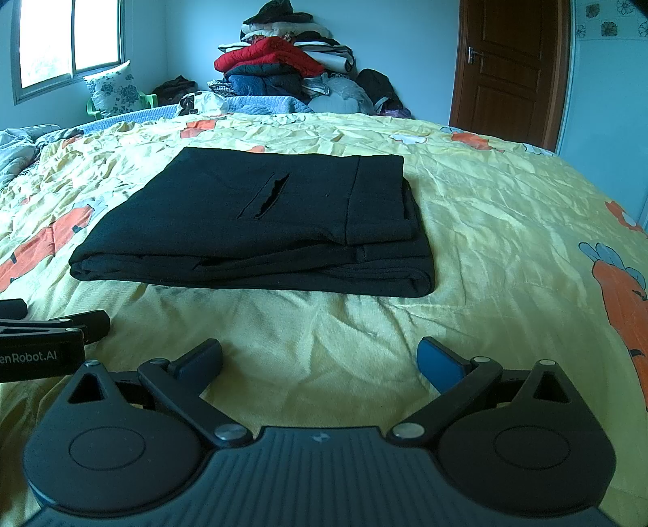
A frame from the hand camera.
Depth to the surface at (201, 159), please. Close to 30.3 cm.
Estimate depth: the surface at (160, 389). The depth is 6.9 cm.
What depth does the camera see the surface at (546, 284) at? Somewhere near 18.2 cm.
